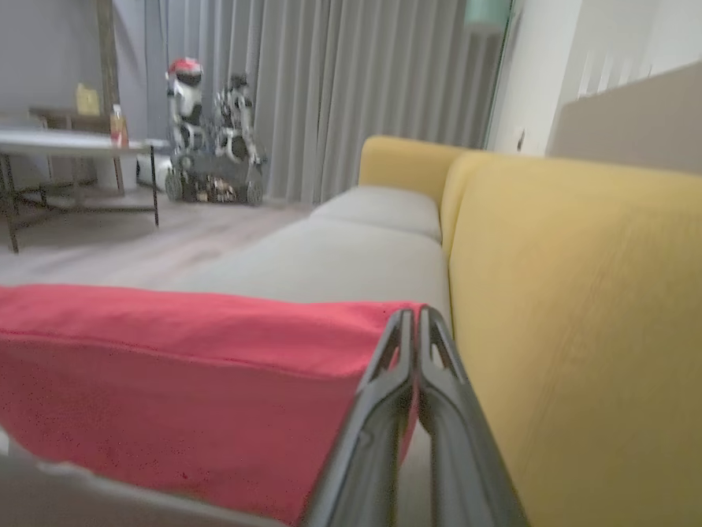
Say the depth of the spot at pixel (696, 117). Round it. It's 0.60 metres away.
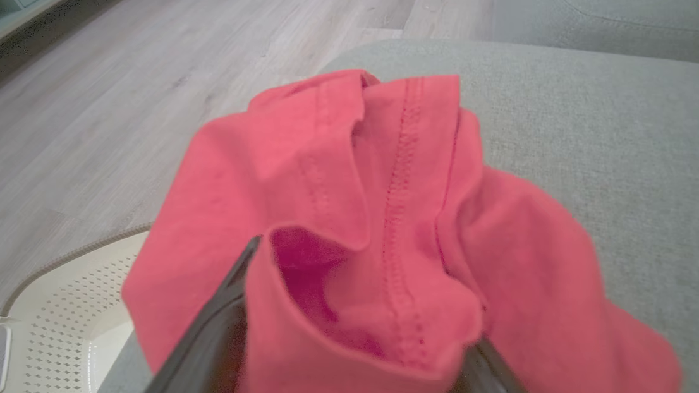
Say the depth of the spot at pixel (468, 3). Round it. It's 1.14 metres away.
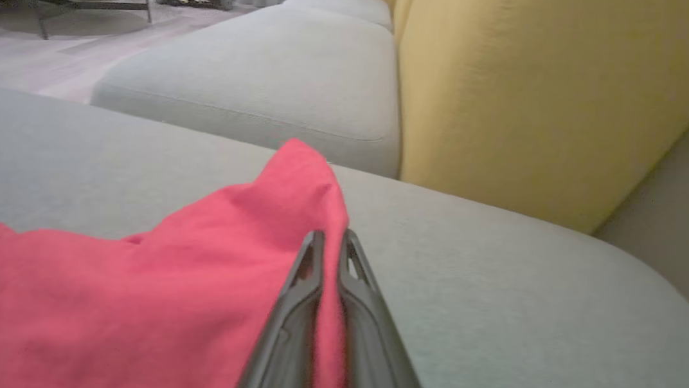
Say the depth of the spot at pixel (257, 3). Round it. It's 3.27 metres away.
